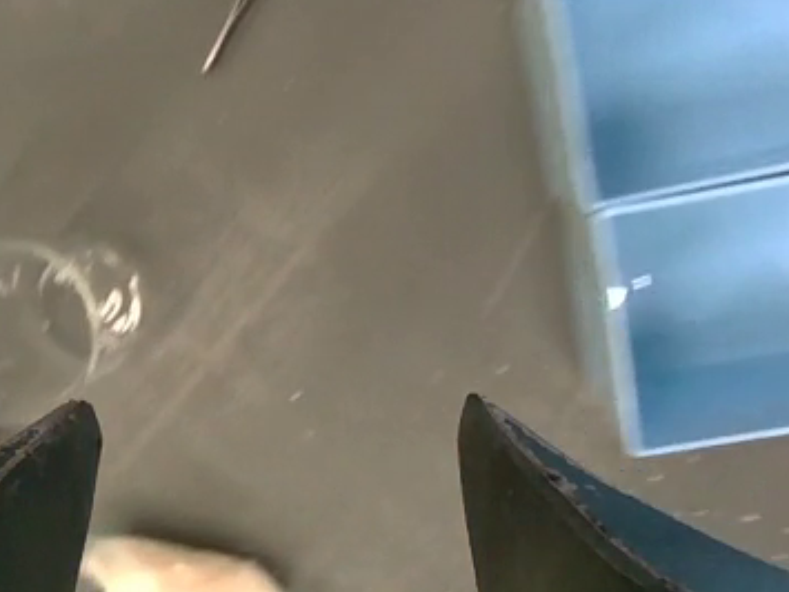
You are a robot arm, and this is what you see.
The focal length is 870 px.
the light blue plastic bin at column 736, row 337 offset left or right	right 16.3 cm
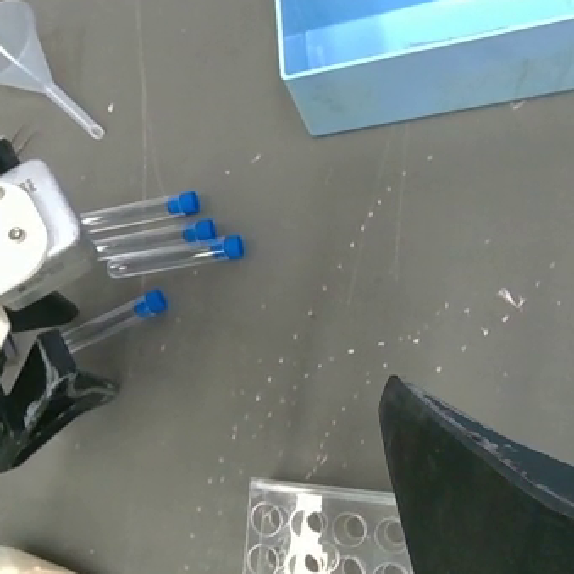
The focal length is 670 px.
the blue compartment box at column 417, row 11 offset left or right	right 12.8 cm
